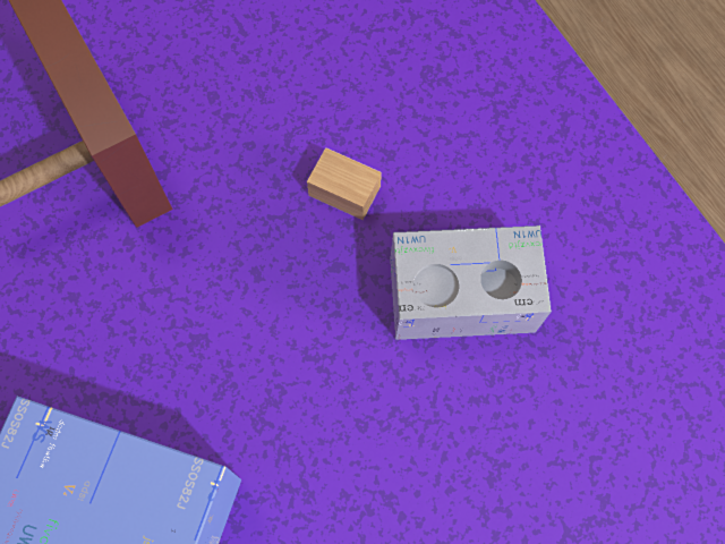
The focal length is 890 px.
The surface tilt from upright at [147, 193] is 0 deg.
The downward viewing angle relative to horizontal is 71 deg.
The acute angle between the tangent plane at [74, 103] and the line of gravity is 90 deg.
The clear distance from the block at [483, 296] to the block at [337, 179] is 3 cm.
